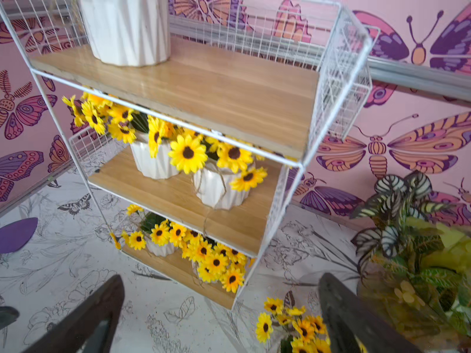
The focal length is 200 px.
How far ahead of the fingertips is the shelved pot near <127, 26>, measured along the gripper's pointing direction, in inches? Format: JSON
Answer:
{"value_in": 6.8}
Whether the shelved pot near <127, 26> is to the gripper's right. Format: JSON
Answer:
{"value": false}
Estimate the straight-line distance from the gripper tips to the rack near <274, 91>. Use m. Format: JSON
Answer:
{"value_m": 0.185}
